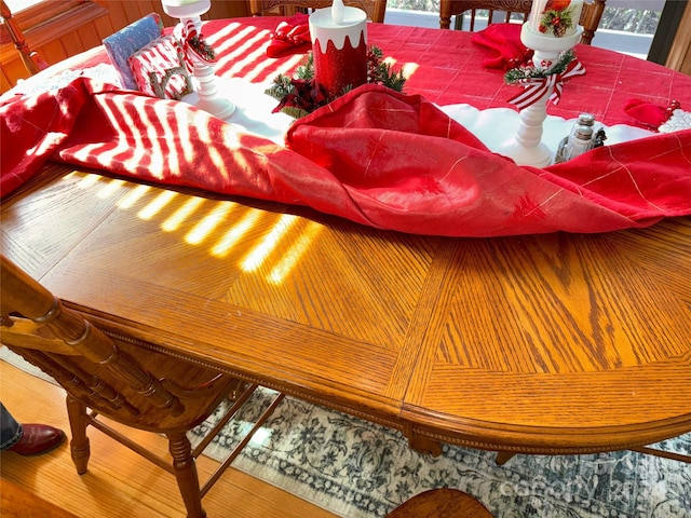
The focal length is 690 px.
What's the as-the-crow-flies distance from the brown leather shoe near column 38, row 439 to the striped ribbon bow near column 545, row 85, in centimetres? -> 157.2 centimetres
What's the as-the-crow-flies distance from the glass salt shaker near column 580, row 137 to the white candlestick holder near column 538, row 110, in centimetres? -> 9.7 centimetres
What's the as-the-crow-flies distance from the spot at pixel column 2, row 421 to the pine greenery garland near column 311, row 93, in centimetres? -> 116.2 centimetres
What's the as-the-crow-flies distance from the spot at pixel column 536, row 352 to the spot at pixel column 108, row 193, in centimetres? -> 89.2 centimetres
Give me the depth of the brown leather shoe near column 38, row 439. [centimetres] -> It's roughly 187.5 centimetres from the lens.
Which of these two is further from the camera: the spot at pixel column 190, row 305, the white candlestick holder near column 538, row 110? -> The white candlestick holder near column 538, row 110 sits farther back.
